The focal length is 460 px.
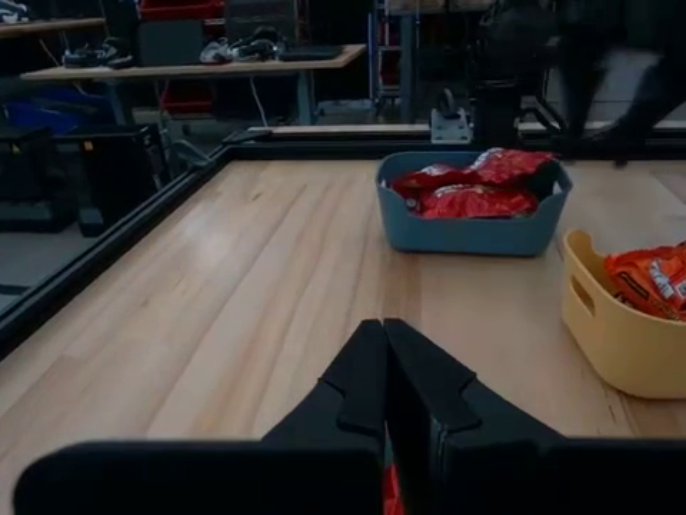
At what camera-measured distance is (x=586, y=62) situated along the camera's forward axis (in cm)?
31.3

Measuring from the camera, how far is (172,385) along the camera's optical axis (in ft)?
0.909

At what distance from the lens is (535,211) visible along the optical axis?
0.363 m

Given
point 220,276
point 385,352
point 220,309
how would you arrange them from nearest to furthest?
1. point 385,352
2. point 220,309
3. point 220,276

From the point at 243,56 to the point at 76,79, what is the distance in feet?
3.123

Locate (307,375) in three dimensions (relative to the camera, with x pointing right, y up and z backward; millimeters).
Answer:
(-21, -71, -279)

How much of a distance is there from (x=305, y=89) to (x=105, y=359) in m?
2.461

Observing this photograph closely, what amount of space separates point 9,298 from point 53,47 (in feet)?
7.168

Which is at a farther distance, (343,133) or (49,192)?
(49,192)

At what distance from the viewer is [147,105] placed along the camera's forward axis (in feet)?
11.522

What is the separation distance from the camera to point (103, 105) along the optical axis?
289.0 centimetres

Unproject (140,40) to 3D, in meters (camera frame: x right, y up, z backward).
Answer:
(-1.086, 1.161, -2.450)

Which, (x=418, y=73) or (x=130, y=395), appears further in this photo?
(x=418, y=73)

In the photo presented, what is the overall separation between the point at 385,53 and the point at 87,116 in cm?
206.1

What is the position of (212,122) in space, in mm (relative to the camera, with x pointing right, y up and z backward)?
(-973, 1001, -3416)

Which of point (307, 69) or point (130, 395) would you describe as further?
point (307, 69)

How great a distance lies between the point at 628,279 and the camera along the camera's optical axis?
265mm

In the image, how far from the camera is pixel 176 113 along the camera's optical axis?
11.252 ft

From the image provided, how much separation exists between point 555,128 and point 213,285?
1.552 ft

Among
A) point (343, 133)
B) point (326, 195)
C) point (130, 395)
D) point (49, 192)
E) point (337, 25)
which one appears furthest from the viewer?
point (337, 25)

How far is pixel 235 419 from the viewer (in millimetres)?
251

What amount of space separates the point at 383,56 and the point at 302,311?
11.229 feet

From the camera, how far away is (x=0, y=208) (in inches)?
97.66
